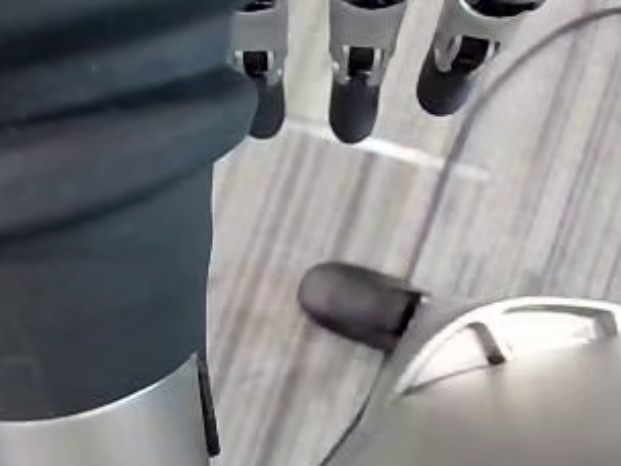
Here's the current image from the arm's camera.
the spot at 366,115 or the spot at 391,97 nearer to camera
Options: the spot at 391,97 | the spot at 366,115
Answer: the spot at 366,115
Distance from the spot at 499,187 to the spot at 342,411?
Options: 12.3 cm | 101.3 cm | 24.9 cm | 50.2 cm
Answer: 24.9 cm
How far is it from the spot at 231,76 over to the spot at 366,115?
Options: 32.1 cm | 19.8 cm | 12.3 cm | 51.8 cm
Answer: 12.3 cm
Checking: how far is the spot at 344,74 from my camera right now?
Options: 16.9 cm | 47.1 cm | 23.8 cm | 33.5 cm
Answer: 16.9 cm
